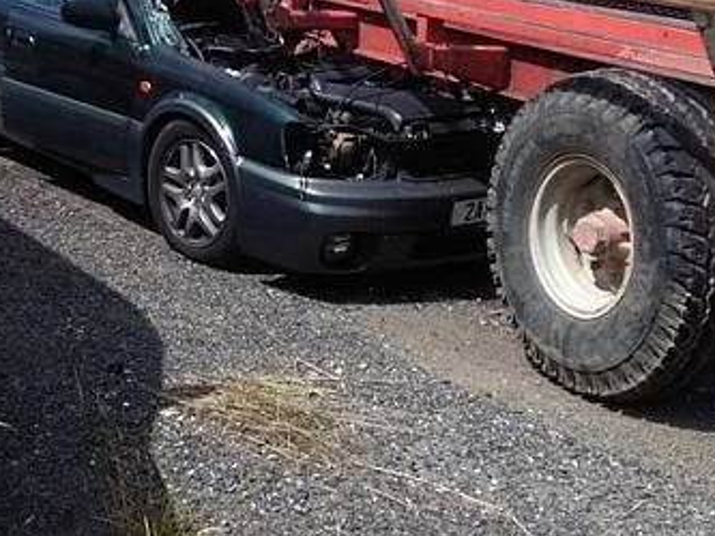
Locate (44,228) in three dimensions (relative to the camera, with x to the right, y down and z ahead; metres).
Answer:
(-1.57, -0.20, 6.53)

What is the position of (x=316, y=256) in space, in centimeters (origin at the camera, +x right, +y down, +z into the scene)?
(-18, -5, 563)

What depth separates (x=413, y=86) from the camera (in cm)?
613

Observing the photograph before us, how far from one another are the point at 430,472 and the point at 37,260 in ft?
8.62

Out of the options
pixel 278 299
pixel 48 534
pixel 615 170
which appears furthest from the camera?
pixel 278 299

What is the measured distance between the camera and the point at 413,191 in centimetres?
567

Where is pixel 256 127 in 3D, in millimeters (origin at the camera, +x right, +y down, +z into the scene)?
(-449, -625, 5780)

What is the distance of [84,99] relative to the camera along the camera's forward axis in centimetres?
673

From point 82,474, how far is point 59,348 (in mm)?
1055

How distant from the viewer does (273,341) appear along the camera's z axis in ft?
16.9

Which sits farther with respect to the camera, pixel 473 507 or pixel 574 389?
pixel 574 389

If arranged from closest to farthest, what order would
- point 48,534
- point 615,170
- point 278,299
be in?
1. point 48,534
2. point 615,170
3. point 278,299

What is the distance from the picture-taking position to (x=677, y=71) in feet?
15.6

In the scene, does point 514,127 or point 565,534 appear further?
point 514,127

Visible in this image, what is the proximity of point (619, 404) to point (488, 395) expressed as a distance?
1.50 ft

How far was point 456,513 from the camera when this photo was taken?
3.85m

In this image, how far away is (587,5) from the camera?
596 cm

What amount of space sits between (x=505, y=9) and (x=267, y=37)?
1.66 m

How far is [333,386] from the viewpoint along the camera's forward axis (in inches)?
186

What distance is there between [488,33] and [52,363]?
7.50 ft

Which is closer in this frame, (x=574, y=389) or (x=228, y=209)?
(x=574, y=389)

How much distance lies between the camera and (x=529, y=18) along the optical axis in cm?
539

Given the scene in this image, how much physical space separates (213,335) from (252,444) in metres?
1.07
